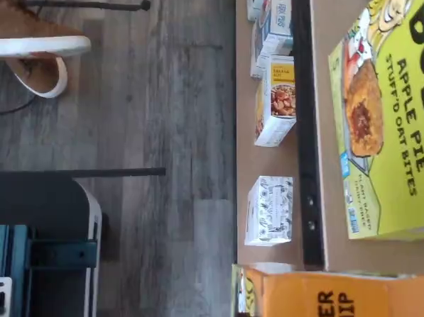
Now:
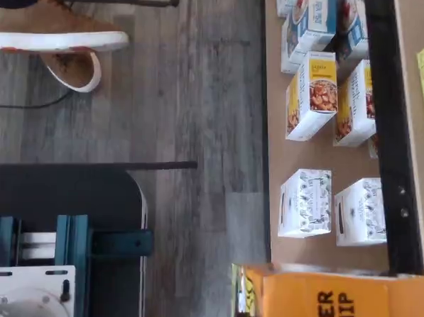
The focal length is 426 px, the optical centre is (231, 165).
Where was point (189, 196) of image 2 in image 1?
[157, 204]
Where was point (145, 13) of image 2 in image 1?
[115, 18]
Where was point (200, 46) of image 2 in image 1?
[171, 50]
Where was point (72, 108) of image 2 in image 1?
[38, 114]
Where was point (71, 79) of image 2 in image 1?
[36, 84]
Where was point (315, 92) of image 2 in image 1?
[277, 97]
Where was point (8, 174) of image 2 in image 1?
out of view
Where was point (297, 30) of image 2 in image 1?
[262, 33]
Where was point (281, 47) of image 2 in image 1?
[251, 51]
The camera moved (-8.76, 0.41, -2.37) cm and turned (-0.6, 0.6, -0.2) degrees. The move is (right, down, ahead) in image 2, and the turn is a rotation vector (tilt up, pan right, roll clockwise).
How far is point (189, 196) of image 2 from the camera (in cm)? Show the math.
Same point in image 1: (157, 204)
Lens distortion: small
Without the rotation = (157, 204) rotated by (0.6, -0.6, 0.2) degrees = (152, 199)
Disparity in x = 152 - 189 = -37 px
Pixels from centre = 152 - 231 = -79 px
Depth = (focal length * move right - pixels from centre * move ahead) / disparity = (426 * (-8.76) - (-79) * (-2.37)) / (-37) = (-3731.76 - 187.23) / (-37) = -3918.99 / (-37) = 105.9 cm
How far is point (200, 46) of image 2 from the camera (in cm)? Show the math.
Same point in image 1: (171, 50)
Lens distortion: small
Without the rotation = (171, 50) rotated by (0.6, -0.6, 0.2) degrees = (167, 45)
Disparity in x = 167 - 200 = -33 px
Pixels from centre = 167 - 231 = -64 px
Depth = (focal length * move right - pixels from centre * move ahead) / disparity = (426 * (-8.76) - (-64) * (-2.37)) / (-33) = (-3731.76 - 151.68) / (-33) = -3883.44 / (-33) = 117.7 cm
